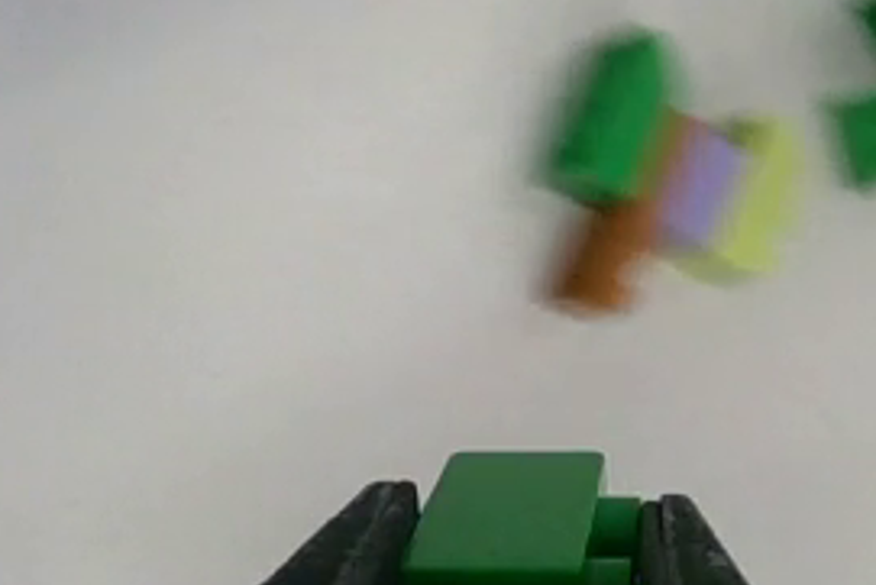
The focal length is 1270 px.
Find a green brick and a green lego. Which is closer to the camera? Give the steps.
Green brick: at (496, 557), depth ≈ 12.1 cm
Green lego: at (606, 153), depth ≈ 35.4 cm
Depths: 12.1 < 35.4
Closer: green brick
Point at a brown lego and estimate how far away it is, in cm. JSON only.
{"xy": [619, 234], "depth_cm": 35.7}
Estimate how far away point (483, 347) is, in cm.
37.2
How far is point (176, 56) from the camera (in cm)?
32.9
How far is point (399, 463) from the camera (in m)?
0.36
